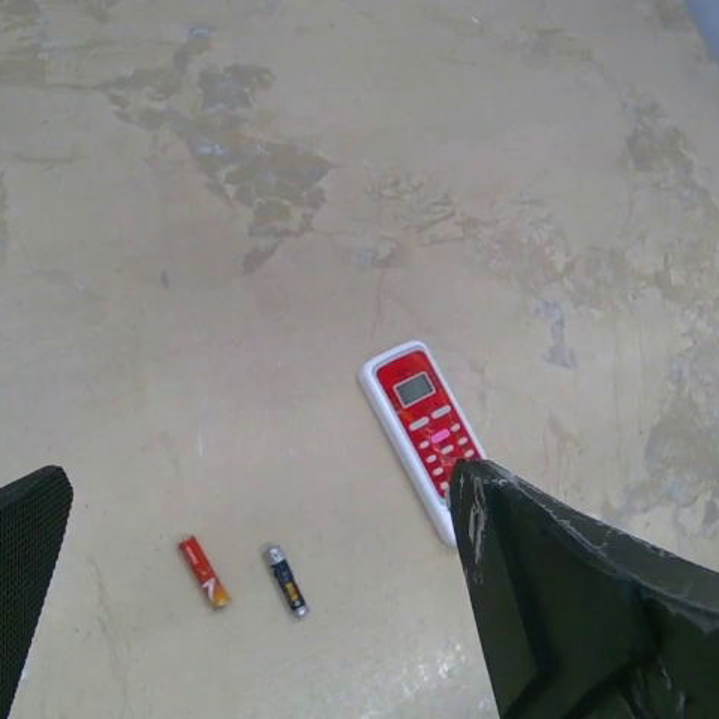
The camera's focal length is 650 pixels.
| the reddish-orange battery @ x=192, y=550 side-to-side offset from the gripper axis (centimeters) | 5.4 to the left |
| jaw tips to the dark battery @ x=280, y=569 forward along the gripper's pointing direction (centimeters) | 8.0 |
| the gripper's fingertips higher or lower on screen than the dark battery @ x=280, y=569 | higher |
